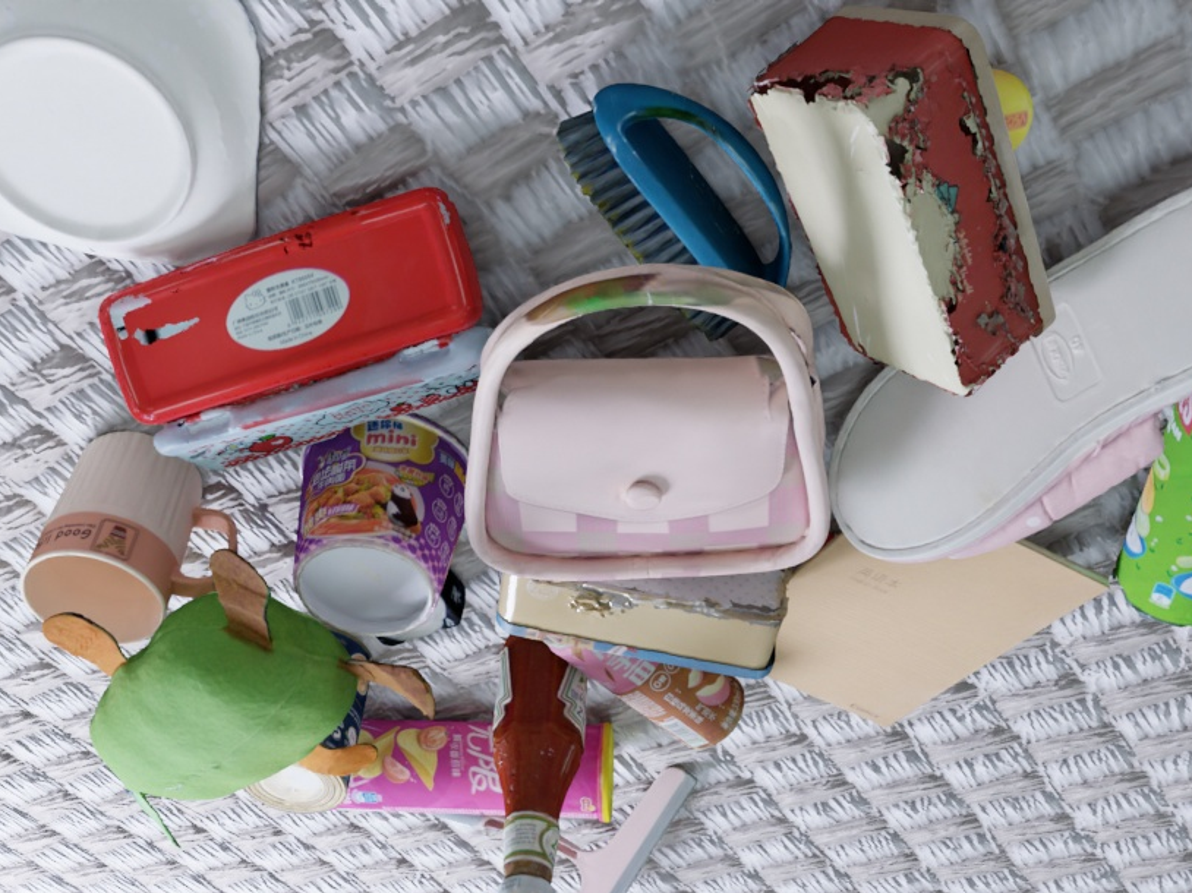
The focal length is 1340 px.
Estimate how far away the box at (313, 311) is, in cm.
72.3
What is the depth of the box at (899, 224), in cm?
60.1
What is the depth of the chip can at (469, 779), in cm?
98.0
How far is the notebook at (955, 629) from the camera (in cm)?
84.6
